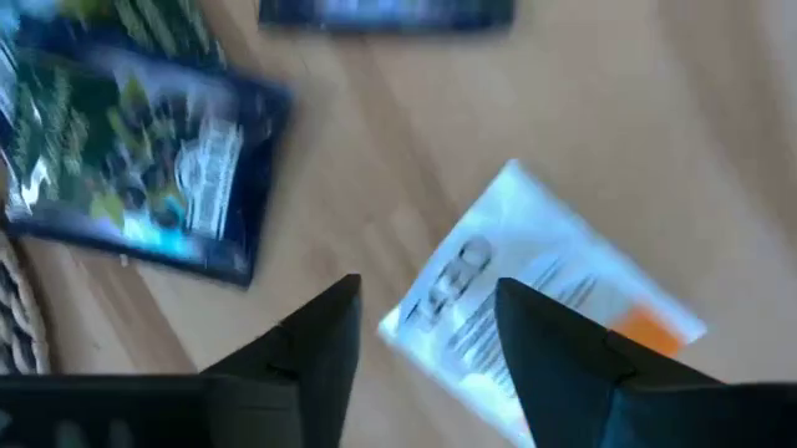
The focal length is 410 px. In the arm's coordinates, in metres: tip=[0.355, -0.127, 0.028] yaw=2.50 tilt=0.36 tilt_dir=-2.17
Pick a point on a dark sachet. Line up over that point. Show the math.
Dark sachet: at (140, 137)
Going straight down, the gripper lands at: (434, 287)
Offset right in the picture ≈ -0.088 m
Offset up in the picture ≈ 0.046 m
Picture right, in the arm's axes = (cos(yaw), sin(yaw)) = (cos(2.50), sin(2.50)) = (-0.801, 0.598)
Picture up, in the arm's axes = (-sin(yaw), cos(yaw)) = (-0.598, -0.801)
Move = offset right · picture right + offset up · picture up = -0.088 · (-0.801, 0.598) + 0.046 · (-0.598, -0.801) = (0.043, -0.089) m
New position = tip + move = (0.355, -0.127) + (0.043, -0.089) = (0.398, -0.216) m
Distance to move = √(0.043² + (-0.089)²) = 0.099 m
Lined up already (within 0.02 m)? 0.099 ≥ 0.02, so no
